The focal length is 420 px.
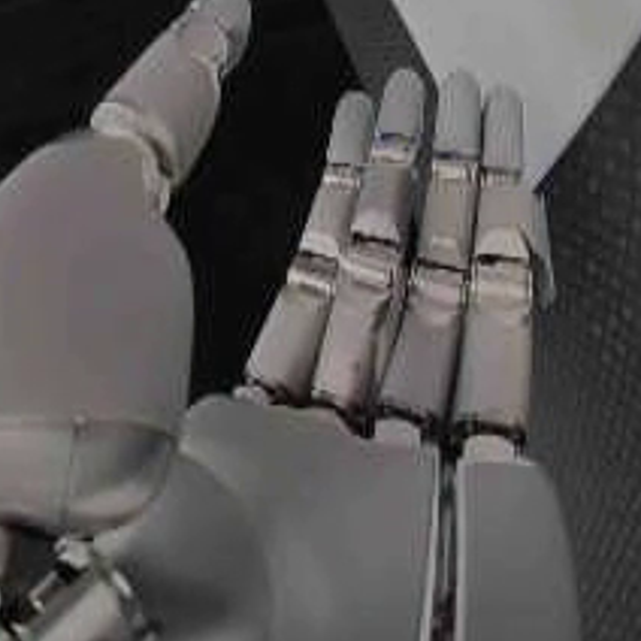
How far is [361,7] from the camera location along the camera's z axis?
0.367 meters

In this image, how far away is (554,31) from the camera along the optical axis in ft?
0.502

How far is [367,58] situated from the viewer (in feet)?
1.320

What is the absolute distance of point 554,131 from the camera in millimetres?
181
